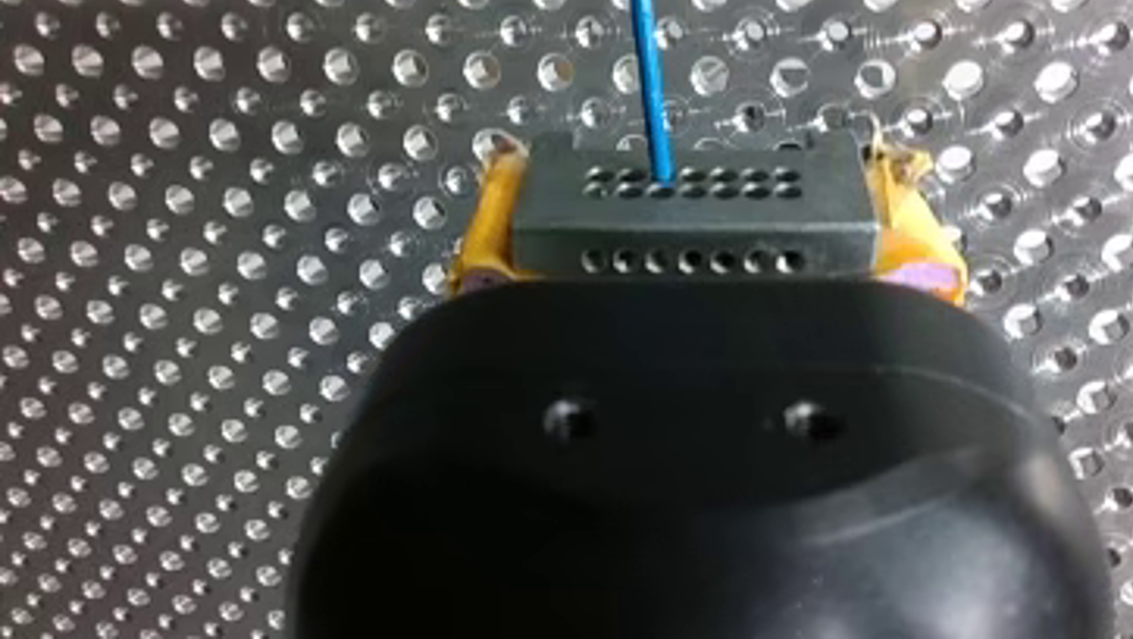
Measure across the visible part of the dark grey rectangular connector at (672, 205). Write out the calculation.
Actual size ≈ 4.2 cm
Endpoints: (517, 205), (871, 205)
Size in pixels = 871 - 517 = 354 px
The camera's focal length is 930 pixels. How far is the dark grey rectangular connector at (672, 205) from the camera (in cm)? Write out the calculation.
Depth = focal length · actual size / size in pixels = 930 · 4.2 / 354 = 11.0 cm
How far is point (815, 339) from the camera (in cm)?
8.0
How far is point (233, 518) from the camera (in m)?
0.328
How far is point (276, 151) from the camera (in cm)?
26.7
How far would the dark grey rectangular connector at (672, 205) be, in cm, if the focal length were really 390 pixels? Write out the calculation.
Depth = focal length · actual size / size in pixels = 390 · 4.2 / 354 = 4.6 cm
